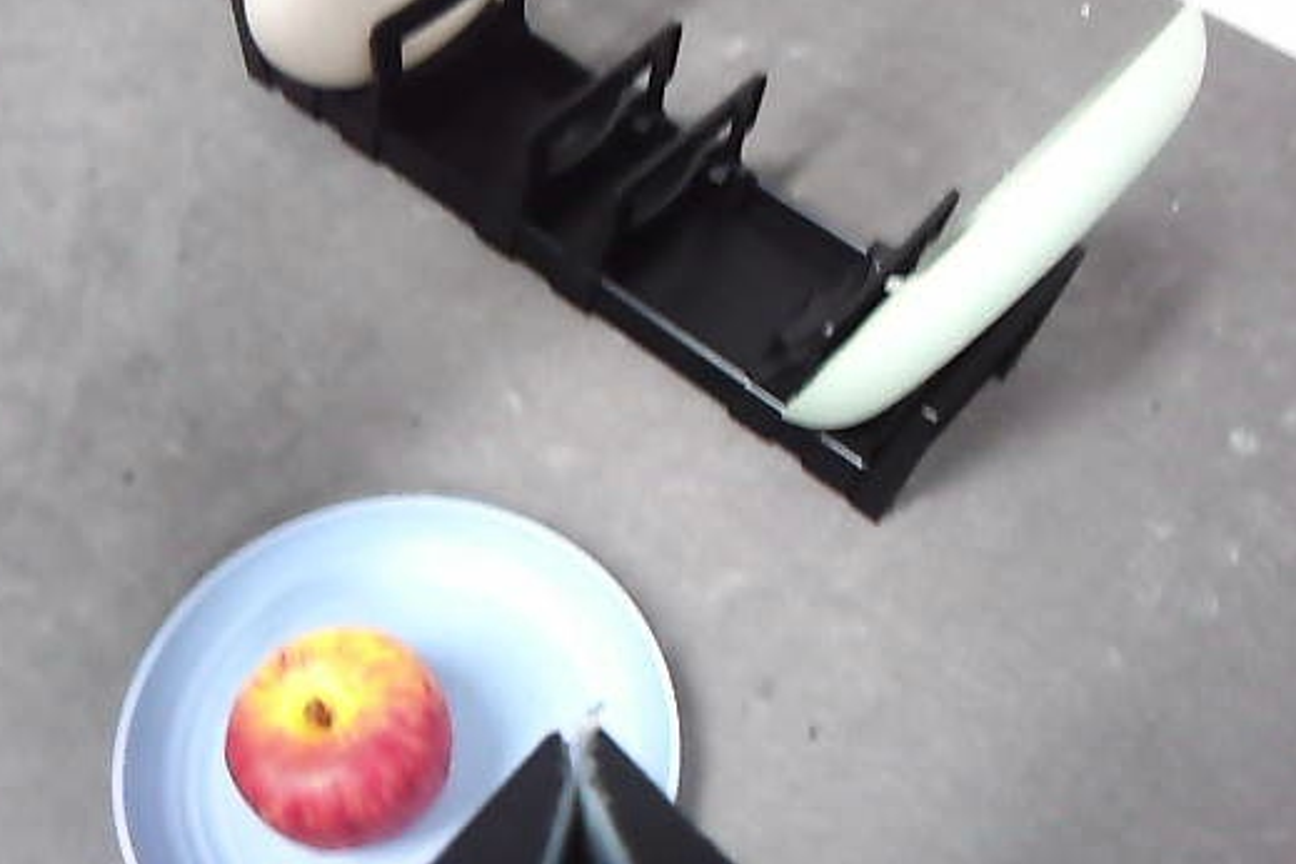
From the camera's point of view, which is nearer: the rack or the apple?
The apple.
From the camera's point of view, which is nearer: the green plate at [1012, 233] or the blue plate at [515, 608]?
The green plate.
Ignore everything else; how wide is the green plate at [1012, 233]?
0.031 metres.
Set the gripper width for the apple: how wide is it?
0.072 metres.
